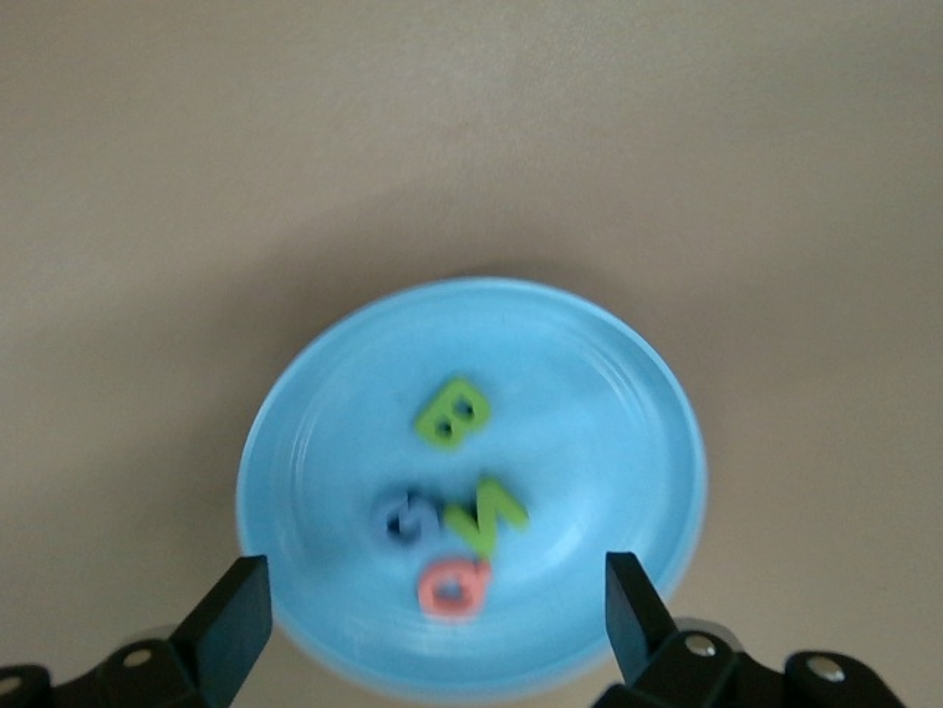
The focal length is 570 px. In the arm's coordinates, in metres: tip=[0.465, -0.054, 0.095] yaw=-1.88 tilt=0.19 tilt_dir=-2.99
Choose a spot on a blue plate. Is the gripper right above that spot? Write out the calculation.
Blue plate: pixel (591, 435)
Going straight down, the gripper lands at: (430, 438)
Offset right in the image ≈ 0.071 m
Offset up in the image ≈ -0.003 m
Image right, in the arm's axes = (cos(yaw), sin(yaw)) = (cos(-1.88), sin(-1.88)) = (-0.304, -0.953)
Image up, in the arm's axes = (-sin(yaw), cos(yaw)) = (0.953, -0.304)
Move = offset right · image right + offset up · image up = 0.071 · (-0.304, -0.953) + (-0.003) · (0.953, -0.304) = (-0.024, -0.067) m
New position = tip + move = (0.465, -0.054) + (-0.024, -0.067) = (0.441, -0.121) m
Length of the move = √((-0.024)² + (-0.067)²) = 0.071 m
Lined up (within 0.02 m)? 0.071 ≥ 0.02, so no
